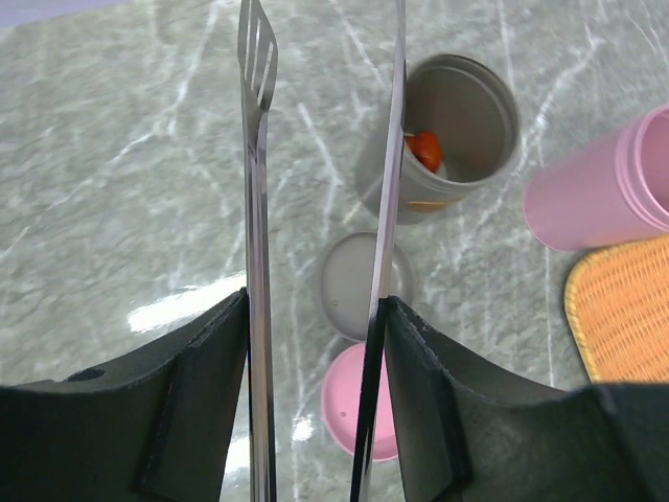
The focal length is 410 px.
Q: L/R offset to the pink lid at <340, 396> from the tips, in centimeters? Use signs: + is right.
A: 1.2
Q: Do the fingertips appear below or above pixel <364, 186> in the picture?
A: Below
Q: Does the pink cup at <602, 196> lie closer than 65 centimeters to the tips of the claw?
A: Yes
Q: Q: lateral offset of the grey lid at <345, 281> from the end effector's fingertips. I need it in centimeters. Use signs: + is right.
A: 1.6
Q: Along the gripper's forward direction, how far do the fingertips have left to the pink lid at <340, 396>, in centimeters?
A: 6.9
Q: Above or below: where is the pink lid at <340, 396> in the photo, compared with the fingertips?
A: Below
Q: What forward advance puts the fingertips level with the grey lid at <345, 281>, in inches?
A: 6.5
